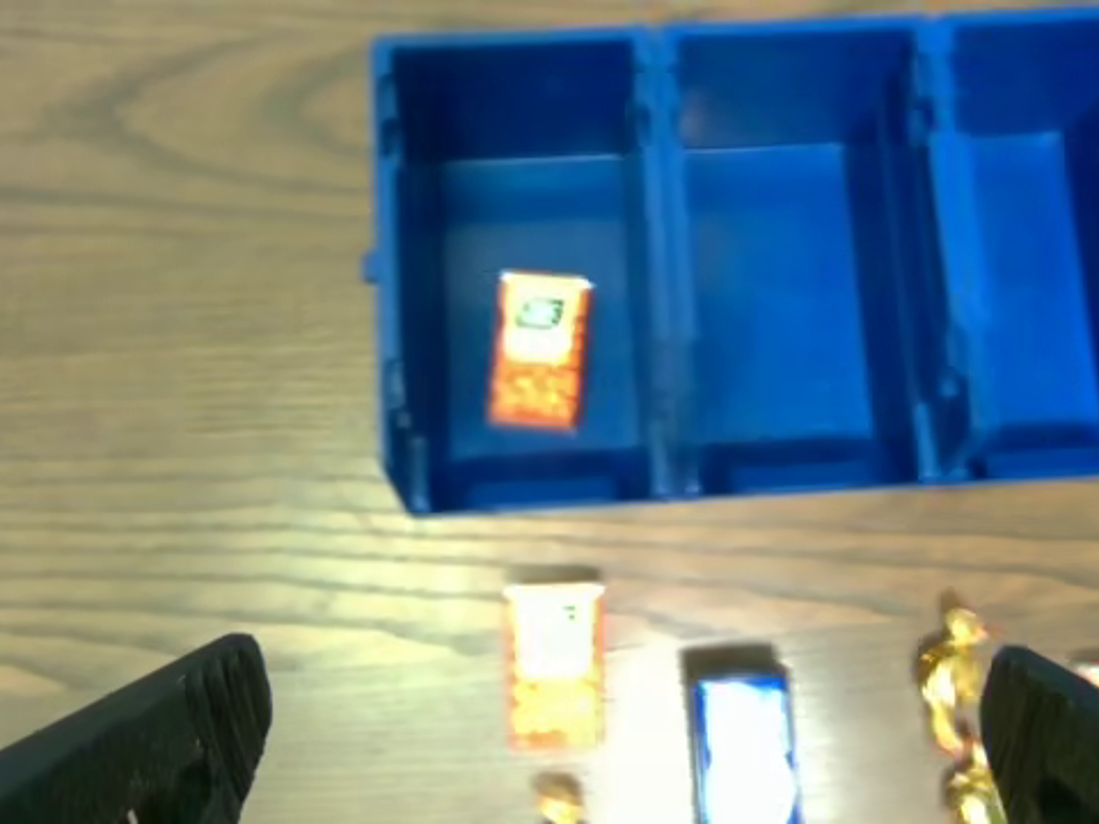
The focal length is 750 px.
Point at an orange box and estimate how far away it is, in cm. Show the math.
Pixel: (536, 387)
Edge pixels: (532, 425), (547, 273)
Size in the image = √((547 - 532)² + (425 - 273)²) = 153 px
Actual size ≈ 6.3 cm
Distance from the camera = focal length × actual size / size in the image = 750 × 6.3 / 153 = 30.9 cm
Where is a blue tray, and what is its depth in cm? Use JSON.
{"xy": [891, 214], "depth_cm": 29.0}
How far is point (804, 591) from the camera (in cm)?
31.4
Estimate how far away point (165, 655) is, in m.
0.306
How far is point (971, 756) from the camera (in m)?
0.301
